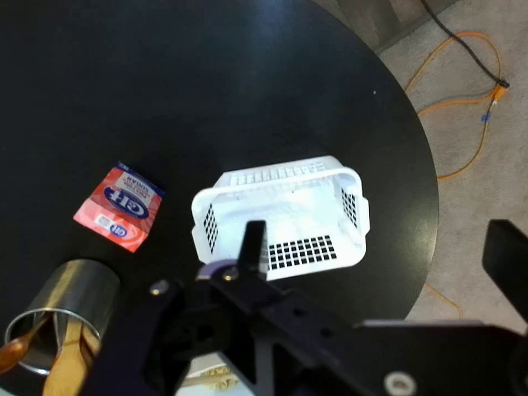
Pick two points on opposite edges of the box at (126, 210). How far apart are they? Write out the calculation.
Physical size ≈ 9.6 cm
Edges: (96, 189), (151, 227)
Size in pixels = sqrt((151 - 96)^2 + (227 - 189)^2) = 67 px
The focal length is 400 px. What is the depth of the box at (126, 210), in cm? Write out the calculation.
Depth = focal length * physical size / size in pixels = 400 * 9.6 / 67 = 57.3 cm
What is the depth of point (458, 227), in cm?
174.4
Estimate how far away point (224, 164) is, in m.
0.740
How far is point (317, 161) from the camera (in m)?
0.743
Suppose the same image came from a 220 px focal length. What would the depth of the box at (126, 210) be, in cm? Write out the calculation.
Depth = focal length * physical size / size in pixels = 220 * 9.6 / 67 = 31.5 cm
